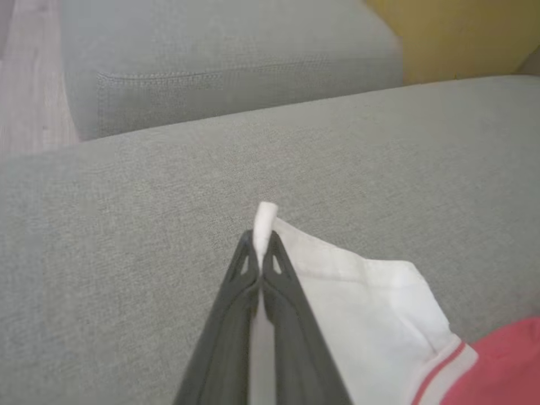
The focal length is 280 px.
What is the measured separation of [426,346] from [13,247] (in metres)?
0.24

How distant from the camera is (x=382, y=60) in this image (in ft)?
1.62

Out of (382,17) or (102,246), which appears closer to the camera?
(102,246)

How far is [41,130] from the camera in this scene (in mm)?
674

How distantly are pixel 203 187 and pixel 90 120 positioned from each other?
0.833ft

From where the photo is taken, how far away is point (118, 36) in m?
0.34

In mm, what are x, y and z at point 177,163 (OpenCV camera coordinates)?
(-73, -31, 217)

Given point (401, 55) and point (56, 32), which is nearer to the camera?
point (401, 55)

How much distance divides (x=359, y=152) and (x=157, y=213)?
0.585 feet

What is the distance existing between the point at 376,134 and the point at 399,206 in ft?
0.29

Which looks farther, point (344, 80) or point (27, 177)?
point (344, 80)

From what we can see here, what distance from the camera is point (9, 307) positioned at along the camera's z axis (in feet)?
0.45

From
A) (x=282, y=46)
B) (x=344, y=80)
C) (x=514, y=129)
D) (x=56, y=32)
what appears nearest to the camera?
(x=514, y=129)

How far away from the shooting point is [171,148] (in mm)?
228

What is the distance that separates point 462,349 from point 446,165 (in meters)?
0.17

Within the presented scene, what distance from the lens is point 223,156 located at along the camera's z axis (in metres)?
0.23

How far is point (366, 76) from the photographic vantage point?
19.02 inches

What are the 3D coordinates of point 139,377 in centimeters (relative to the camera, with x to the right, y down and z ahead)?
(-6.4, 8.6, 12.7)

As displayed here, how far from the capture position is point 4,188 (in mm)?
184

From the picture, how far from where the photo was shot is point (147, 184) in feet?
0.65

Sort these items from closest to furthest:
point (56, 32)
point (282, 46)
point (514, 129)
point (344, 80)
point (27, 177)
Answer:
point (27, 177) → point (514, 129) → point (282, 46) → point (344, 80) → point (56, 32)

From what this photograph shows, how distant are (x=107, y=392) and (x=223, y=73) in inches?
14.18

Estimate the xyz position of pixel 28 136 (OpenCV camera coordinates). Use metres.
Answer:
(-0.605, -0.166, 0.655)
